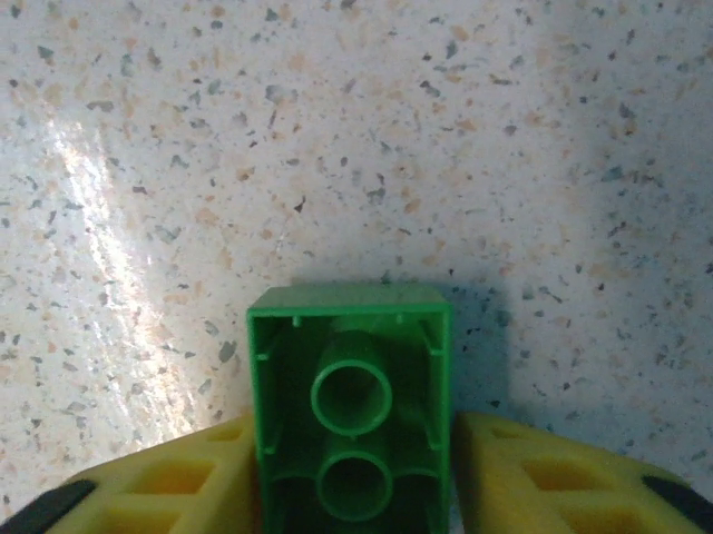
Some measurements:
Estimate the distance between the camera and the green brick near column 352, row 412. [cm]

8.0 centimetres

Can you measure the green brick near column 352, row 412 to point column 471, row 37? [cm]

7.4 centimetres

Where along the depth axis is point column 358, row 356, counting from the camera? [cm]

7.5 centimetres

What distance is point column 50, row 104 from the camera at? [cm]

8.4 centimetres

